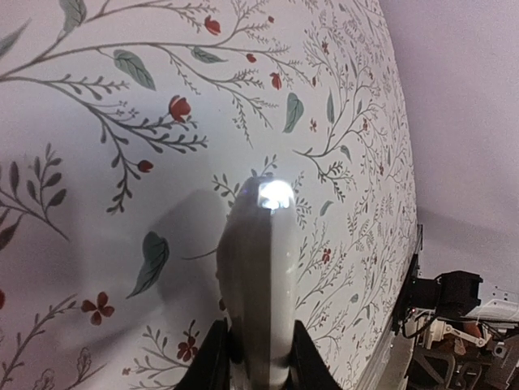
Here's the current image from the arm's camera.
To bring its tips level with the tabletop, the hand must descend 3.9 cm.
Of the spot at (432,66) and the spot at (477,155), the spot at (477,155) is higher.
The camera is 10.1 cm above the tabletop.
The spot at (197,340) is 0.0 cm above the tabletop.
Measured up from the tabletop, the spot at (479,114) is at 16.5 cm.
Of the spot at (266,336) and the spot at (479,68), the spot at (479,68) is higher.
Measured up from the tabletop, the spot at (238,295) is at 5.4 cm.
